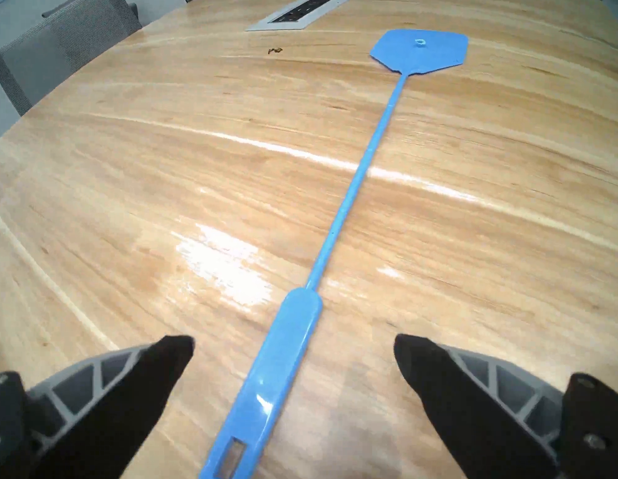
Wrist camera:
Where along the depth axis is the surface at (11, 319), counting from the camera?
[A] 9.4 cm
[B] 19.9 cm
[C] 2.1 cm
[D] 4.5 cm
[B] 19.9 cm
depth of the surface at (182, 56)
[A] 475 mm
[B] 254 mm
[A] 475 mm
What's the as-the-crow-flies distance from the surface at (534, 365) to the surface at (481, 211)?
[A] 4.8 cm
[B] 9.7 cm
[B] 9.7 cm
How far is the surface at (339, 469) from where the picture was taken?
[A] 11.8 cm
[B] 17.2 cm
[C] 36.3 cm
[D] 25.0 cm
[A] 11.8 cm
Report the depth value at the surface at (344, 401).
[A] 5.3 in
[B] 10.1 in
[A] 5.3 in
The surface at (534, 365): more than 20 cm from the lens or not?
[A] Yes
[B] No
[B] No
